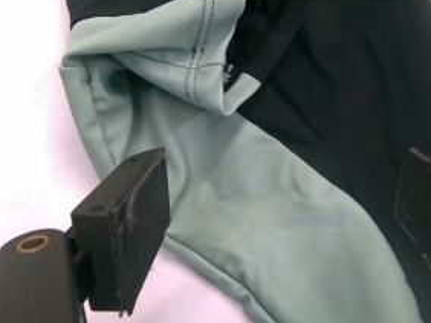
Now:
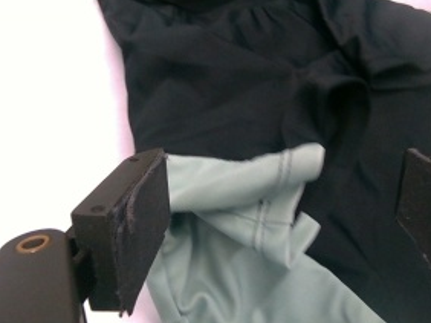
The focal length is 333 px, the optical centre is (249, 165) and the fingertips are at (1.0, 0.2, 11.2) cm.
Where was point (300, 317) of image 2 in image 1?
[248, 186]
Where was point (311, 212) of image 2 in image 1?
[251, 71]
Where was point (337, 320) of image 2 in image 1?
[286, 187]
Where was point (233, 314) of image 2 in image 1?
[178, 182]
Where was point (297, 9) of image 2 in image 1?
out of view
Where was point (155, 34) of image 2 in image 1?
out of view
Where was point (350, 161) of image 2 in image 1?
[291, 25]
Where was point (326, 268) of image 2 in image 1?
[273, 137]
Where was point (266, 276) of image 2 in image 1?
[212, 145]
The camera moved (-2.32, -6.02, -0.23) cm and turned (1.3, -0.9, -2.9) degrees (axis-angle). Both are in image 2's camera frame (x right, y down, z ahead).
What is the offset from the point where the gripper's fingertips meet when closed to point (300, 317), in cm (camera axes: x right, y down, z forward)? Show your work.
Same point in image 1: (248, 186)
Lens distortion: small
With the camera's turn undone = (248, 186) rotated by (-1.3, 0.9, 2.9) degrees = (252, 194)
Disparity in y = 194 - 317 = -123 px
Pixels from centre = 194 - 165 = 29 px
Depth = (focal length * move down - pixels from centre * move ahead) / disparity = (333 * (-6.02) - 29 * (-0.23)) / (-123) = (-2004.66 - (-6.67)) / (-123) = -1997.99 / (-123) = 16.2 cm
Right of the camera = (x - centre x) * depth / focal length = (300 - 249) * 16.2 / 333 = 2.5 cm
Down from the camera = (y - centre y) * depth / focal length = (317 - 165) * 16.2 / 333 = 7.4 cm
From the fingertips = (right, down, depth) - fingertips = (2.5, 7.4, 16.2) - (1.0, 0.2, 11.2) = (1.5, 7.2, 5.0) cm
Would closing now pinch that exact spot? no
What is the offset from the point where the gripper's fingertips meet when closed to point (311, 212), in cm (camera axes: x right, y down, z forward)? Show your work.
Same point in image 1: (251, 71)
Lens distortion: small
With the camera's turn undone = (251, 71) rotated by (-1.3, 0.9, 2.9) degrees = (261, 79)
Disparity in y = 79 - 212 = -133 px
Pixels from centre = 79 - 165 = -86 px
Depth = (focal length * move down - pixels from centre * move ahead) / disparity = (333 * (-6.02) - (-86) * (-0.23)) / (-133) = (-2004.66 - 19.78) / (-133) = -2024.44 / (-133) = 15.2 cm
Right of the camera = (x - centre x) * depth / focal length = (311 - 249) * 15.2 / 333 = 2.8 cm
Down from the camera = (y - centre y) * depth / focal length = (212 - 165) * 15.2 / 333 = 2.1 cm
From the fingertips = (right, down, depth) - fingertips = (2.8, 2.1, 15.2) - (1.0, 0.2, 11.2) = (1.8, 1.9, 4.0) cm
Would closing now pinch that exact spot? no
